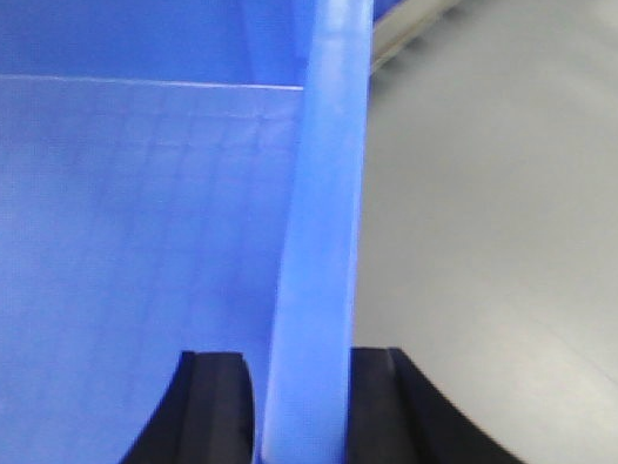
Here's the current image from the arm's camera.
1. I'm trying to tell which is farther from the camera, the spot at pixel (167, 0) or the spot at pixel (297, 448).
spot at pixel (167, 0)
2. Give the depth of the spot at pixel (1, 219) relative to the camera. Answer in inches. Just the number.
12.2
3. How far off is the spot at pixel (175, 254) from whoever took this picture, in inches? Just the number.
11.7
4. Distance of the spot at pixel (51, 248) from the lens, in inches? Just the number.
11.3
